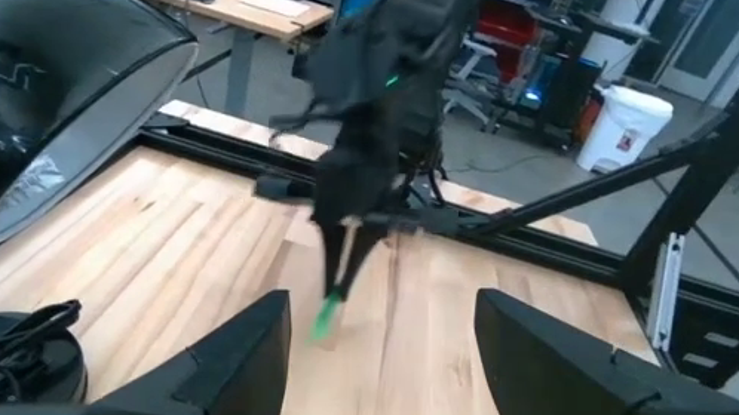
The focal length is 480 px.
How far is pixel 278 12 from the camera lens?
195.6cm

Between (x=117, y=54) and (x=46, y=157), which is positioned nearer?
(x=117, y=54)

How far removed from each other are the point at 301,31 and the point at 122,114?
5.741ft

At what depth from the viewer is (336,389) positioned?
1.363ft

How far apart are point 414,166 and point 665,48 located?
5241mm

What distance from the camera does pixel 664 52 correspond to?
4.84 metres

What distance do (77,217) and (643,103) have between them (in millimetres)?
3854

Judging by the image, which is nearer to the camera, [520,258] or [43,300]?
[43,300]

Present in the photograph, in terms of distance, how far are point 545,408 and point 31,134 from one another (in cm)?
18.7

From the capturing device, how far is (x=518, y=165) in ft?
11.60

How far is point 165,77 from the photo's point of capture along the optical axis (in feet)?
0.79

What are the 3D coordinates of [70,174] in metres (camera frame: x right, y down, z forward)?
(-0.163, -0.018, 0.252)

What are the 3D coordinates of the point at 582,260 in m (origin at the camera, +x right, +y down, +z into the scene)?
(0.314, 0.078, 0.723)

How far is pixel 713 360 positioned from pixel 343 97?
2.354 ft

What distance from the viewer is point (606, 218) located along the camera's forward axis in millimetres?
3121

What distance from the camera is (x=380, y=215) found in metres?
0.41

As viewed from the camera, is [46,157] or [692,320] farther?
[692,320]

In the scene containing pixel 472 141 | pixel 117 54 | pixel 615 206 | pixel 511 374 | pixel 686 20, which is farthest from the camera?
pixel 686 20

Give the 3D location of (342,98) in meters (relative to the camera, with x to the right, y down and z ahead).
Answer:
(-0.020, -0.078, 0.346)

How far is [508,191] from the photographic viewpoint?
10.101 ft

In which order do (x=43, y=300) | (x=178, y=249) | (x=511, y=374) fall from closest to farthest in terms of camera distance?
(x=511, y=374) → (x=43, y=300) → (x=178, y=249)

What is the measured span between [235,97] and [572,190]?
6.156 ft

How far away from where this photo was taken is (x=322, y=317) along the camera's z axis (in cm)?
45.9
